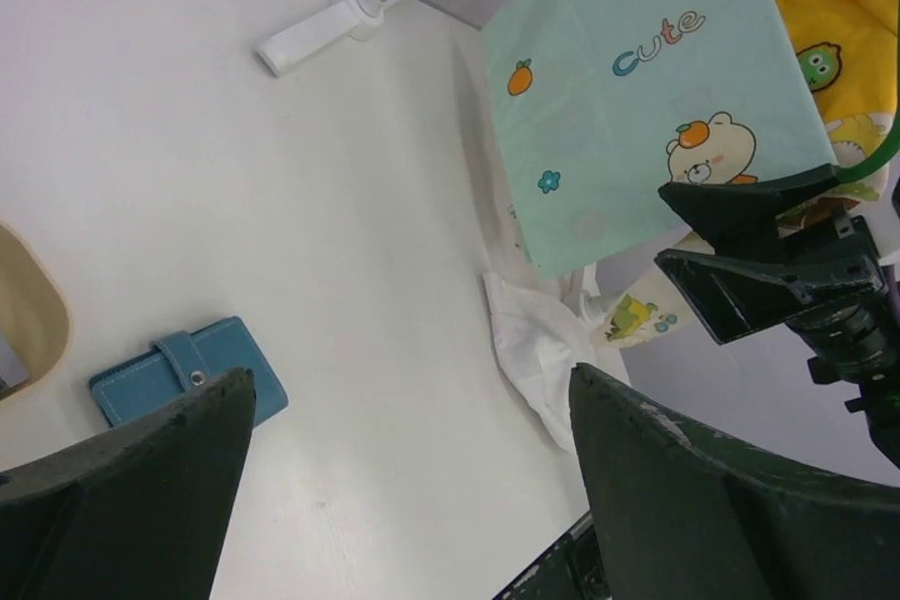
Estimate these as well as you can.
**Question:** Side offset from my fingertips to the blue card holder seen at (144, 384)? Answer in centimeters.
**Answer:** left by 15.5 centimeters

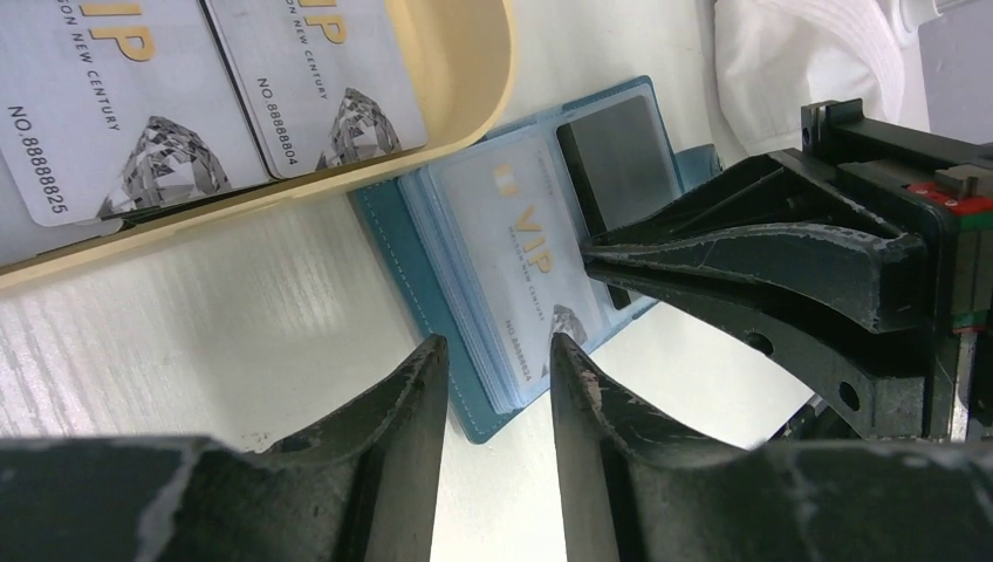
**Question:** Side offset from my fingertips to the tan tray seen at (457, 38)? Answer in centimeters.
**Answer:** left by 1.3 centimeters

